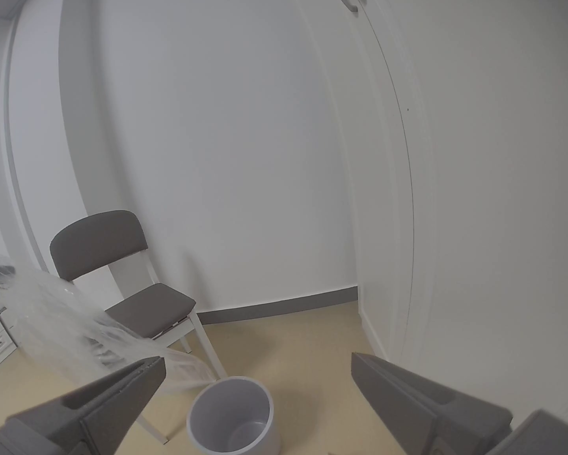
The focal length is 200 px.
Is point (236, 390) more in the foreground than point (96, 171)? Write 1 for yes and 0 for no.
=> 1
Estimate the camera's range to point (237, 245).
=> Roughly 38.8 in from the viewpoint.
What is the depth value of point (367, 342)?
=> It's about 30.2 in away.
